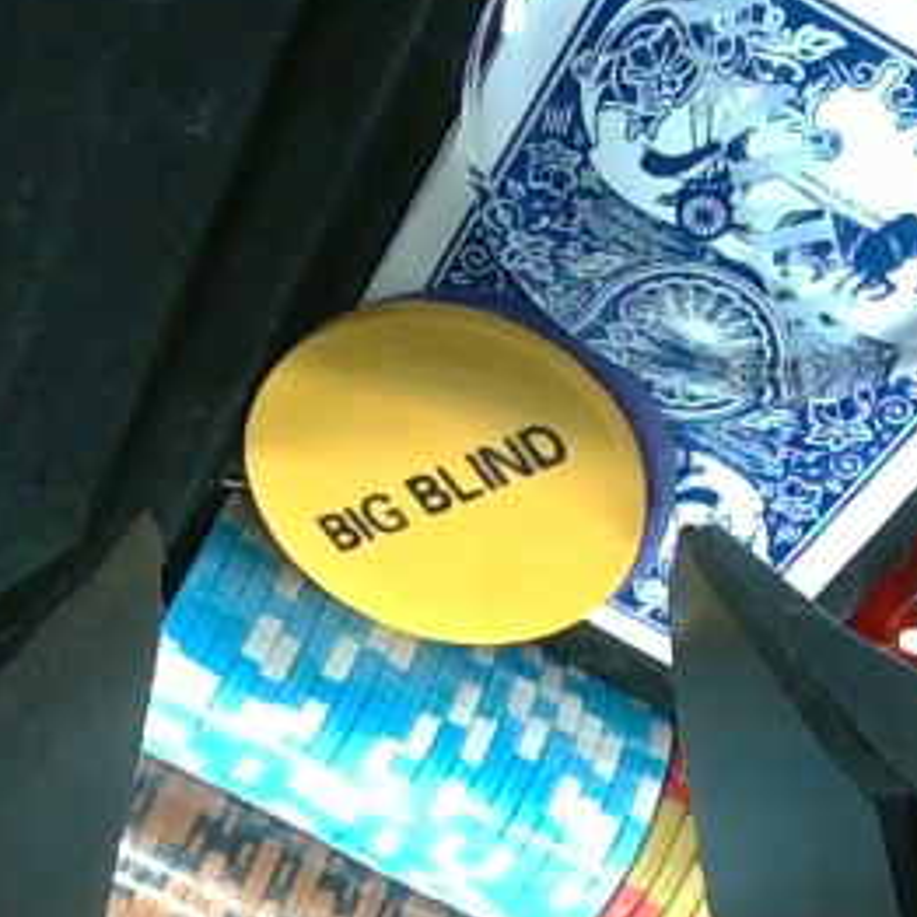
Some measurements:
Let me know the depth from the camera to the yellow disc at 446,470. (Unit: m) 0.156 m
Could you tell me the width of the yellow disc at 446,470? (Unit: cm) 4.6 cm
